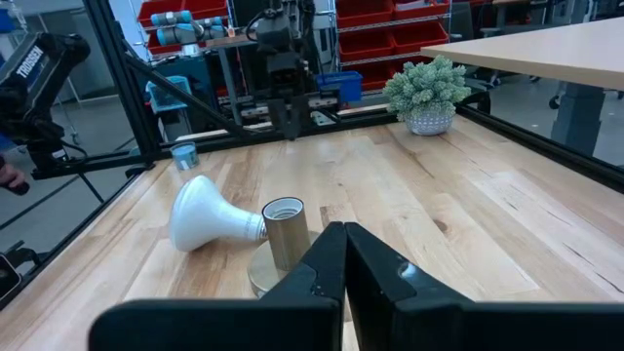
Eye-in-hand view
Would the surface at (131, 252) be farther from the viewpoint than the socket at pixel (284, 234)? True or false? True.
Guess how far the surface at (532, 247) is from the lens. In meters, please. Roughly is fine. 0.31 meters.
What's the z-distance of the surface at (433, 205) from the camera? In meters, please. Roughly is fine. 0.40 meters.
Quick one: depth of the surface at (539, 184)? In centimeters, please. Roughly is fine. 41 centimeters.
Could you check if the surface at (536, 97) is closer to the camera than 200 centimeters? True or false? False.
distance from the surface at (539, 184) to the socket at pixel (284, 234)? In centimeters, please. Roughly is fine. 35 centimeters.
